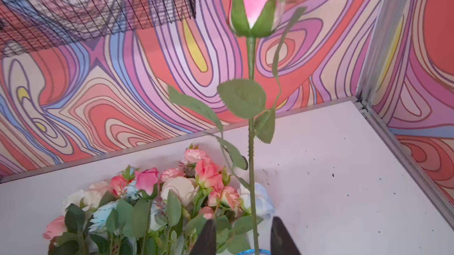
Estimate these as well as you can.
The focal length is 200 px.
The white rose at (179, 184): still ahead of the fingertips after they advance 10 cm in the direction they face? Yes
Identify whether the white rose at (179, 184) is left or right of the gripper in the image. left
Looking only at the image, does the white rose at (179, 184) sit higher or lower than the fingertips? Higher
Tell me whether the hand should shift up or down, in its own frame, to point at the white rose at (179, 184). Down
